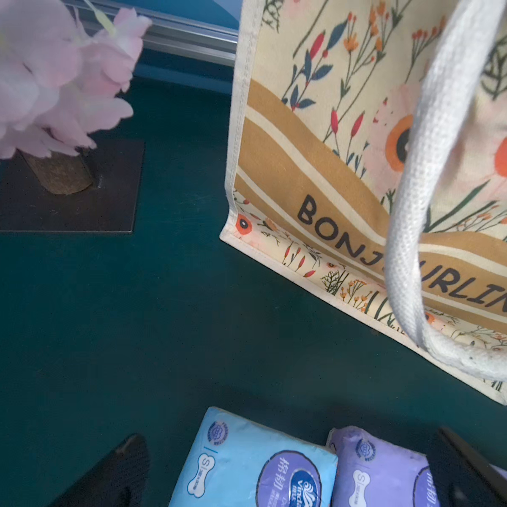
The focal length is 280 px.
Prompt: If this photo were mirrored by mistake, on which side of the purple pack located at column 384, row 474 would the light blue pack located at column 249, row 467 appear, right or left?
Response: right

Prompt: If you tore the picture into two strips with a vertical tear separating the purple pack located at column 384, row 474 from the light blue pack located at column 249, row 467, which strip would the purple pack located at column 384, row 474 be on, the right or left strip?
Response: right

